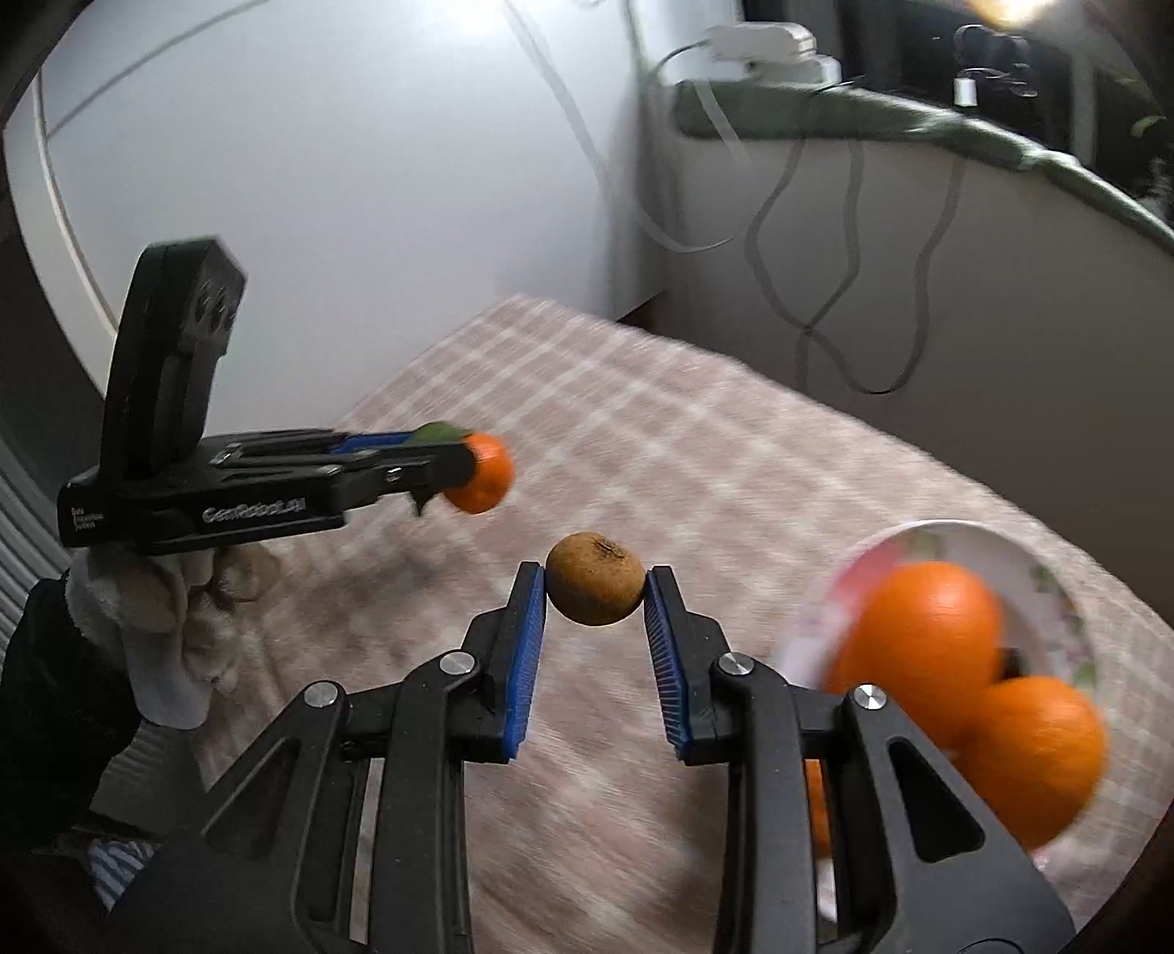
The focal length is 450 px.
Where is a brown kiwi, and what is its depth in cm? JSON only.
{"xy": [593, 574], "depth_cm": 11.2}
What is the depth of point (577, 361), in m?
0.34
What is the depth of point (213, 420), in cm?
29.1
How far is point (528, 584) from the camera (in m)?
0.11
